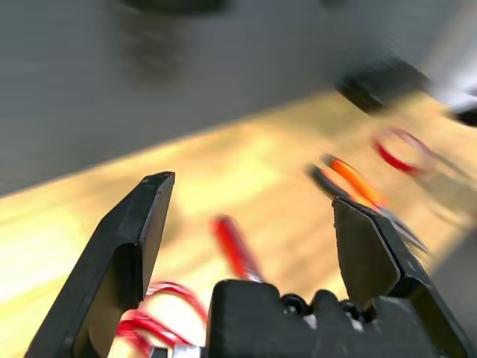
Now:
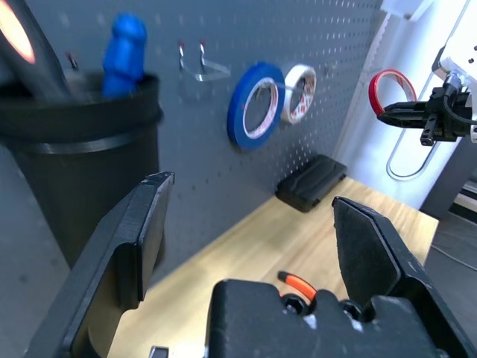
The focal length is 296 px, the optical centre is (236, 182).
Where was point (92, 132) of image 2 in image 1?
moved
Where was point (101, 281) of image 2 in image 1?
on the gripper
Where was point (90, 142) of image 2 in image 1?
out of view
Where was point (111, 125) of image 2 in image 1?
moved
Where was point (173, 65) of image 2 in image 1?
out of view
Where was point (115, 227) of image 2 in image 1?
on the gripper
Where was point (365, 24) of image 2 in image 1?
out of view
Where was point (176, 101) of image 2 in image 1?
out of view
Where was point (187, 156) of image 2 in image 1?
out of view
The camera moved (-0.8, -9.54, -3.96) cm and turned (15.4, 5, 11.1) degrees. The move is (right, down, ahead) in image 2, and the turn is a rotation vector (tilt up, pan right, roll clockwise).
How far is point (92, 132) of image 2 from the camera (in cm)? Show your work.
Match in image 1: it moved, so can't triangulate
Depth by eye ≈ 12.7 cm
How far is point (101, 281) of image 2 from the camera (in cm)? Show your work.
Match in image 1: it moves with the camera, so can't triangulate
Depth by eye ≈ 6.8 cm
